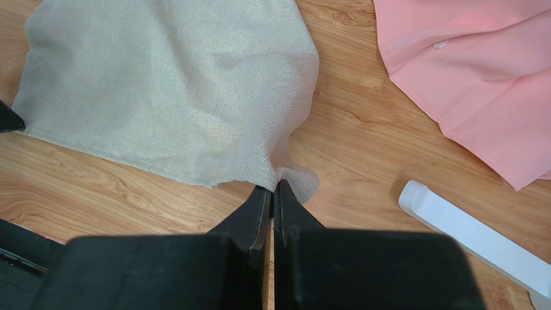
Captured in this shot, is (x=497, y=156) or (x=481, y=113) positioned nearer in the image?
(x=497, y=156)

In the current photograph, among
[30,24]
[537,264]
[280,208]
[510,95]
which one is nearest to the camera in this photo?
[280,208]

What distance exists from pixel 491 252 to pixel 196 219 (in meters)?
0.299

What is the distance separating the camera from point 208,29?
1.059ft

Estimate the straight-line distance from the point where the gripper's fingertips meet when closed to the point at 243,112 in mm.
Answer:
160

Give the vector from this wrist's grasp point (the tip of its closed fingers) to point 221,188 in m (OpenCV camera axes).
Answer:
(-0.055, 0.021, 0.159)

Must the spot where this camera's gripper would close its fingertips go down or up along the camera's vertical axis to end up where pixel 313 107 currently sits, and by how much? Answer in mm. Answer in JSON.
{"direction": "up", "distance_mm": 70}

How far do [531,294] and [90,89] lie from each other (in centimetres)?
51.8

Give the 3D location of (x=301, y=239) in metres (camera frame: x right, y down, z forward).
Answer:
(0.004, 0.011, 0.034)

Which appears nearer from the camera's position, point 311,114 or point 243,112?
point 243,112

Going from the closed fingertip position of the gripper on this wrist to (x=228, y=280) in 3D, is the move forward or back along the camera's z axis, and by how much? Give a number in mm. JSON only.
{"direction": "back", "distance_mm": 114}

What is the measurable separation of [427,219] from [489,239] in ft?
0.202

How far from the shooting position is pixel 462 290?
3.0 cm

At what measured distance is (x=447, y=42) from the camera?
0.970 feet

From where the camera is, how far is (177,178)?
310mm

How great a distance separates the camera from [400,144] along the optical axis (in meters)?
0.305

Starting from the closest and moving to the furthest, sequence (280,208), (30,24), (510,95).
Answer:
(280,208) < (510,95) < (30,24)

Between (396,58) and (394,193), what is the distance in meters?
0.149

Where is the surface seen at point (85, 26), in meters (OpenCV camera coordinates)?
(-0.225, -0.154, 0.331)

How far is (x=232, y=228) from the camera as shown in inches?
3.25

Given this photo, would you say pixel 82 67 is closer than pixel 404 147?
No

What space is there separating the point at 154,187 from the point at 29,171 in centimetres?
15.3

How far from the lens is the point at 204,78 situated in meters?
0.314

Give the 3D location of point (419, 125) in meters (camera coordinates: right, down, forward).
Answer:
(0.164, -0.031, 0.307)

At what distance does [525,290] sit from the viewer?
0.918 feet

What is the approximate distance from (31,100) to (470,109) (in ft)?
1.655

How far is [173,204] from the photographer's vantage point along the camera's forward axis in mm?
309
